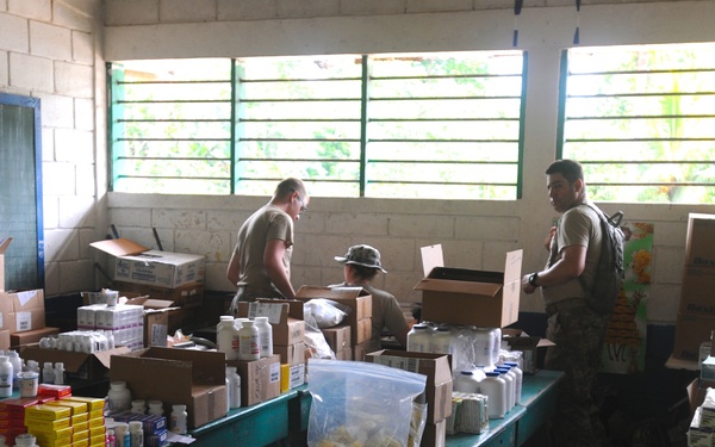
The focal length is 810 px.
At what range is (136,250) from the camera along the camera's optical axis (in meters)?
5.96

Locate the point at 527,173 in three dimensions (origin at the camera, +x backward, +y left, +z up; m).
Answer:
(-5.26, -1.10, 0.32)

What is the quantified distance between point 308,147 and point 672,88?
8.04 feet

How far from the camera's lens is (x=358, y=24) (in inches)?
219

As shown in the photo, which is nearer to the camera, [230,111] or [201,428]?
[201,428]

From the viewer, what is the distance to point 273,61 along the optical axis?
19.2ft

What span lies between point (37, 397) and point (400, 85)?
139 inches

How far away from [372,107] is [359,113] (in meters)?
0.10

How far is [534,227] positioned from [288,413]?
7.71 ft

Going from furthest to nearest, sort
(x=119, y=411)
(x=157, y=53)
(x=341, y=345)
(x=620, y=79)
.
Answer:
(x=157, y=53) → (x=620, y=79) → (x=341, y=345) → (x=119, y=411)

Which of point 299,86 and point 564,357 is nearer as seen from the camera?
point 564,357

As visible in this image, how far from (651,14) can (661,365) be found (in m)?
2.16

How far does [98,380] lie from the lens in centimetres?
376

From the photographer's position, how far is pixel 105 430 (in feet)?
8.58

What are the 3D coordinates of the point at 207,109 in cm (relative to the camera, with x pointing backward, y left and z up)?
(-603, 111, 85)

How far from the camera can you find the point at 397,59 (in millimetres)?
5594

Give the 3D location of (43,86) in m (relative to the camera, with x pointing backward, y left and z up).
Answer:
(-5.62, 2.18, 0.95)

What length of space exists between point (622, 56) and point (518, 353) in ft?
7.30

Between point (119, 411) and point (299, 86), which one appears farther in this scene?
point (299, 86)

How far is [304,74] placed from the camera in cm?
578

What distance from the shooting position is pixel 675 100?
5031 millimetres

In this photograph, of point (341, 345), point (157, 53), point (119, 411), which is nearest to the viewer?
point (119, 411)

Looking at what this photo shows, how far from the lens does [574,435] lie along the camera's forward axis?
14.6 feet
